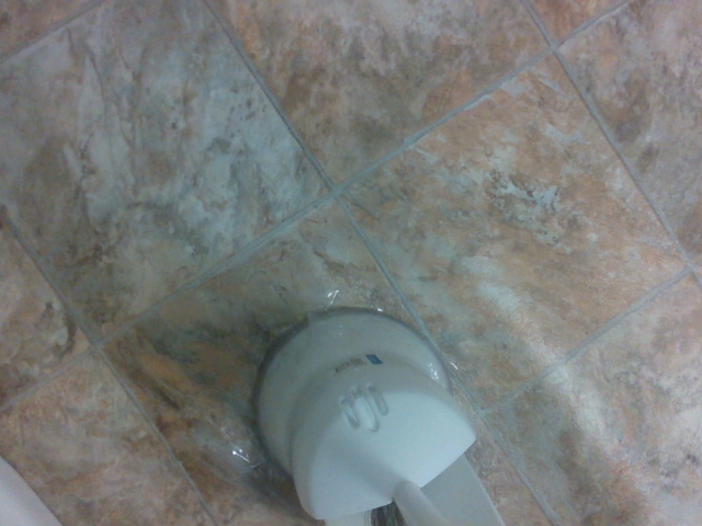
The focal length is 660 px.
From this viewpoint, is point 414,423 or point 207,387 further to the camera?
point 207,387

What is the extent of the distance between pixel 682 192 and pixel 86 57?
0.440 m

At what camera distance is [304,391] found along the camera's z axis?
38.3 centimetres

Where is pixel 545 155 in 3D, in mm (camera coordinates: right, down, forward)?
(143, -75, 492)

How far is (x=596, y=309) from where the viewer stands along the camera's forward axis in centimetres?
49.6

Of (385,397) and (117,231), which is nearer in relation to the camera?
(385,397)

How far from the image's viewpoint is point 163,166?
463mm

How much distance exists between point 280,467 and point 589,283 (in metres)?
0.262

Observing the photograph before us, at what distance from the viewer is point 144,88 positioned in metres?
0.461

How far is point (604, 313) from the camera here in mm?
497

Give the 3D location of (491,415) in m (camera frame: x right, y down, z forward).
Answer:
(0.102, 0.116, 0.488)

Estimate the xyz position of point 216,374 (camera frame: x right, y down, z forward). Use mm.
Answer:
(-94, 82, 466)

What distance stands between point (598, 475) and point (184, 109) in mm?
399

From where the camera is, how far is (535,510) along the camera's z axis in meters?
0.492

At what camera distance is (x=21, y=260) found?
451 mm

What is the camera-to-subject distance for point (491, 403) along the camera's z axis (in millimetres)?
488

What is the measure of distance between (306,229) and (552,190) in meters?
0.183

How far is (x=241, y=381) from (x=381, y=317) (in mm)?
108

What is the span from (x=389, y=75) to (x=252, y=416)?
26.2 cm

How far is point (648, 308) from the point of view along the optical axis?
500 millimetres

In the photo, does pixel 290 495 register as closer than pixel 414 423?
No
